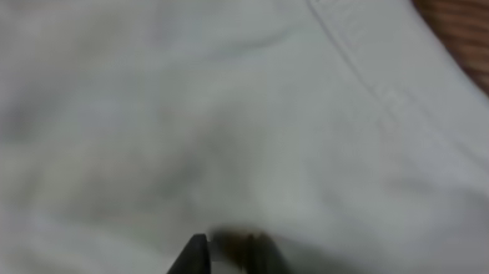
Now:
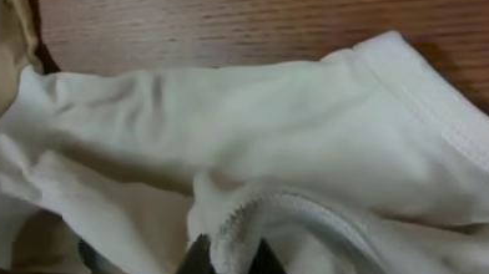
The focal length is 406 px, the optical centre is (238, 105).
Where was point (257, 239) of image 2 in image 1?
moved
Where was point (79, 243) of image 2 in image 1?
out of view
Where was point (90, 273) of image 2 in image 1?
out of view
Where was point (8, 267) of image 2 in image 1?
out of view
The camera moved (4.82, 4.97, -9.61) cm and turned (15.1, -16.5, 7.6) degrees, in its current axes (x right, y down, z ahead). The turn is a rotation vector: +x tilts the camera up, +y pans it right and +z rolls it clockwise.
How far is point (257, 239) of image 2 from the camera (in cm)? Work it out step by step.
Match in image 1: it moved, so can't triangulate
Depth by eye ≈ 8.8 cm
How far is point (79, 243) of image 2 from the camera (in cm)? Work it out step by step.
Match in image 1: out of view, so can't triangulate
Depth by eye ≈ 20.6 cm
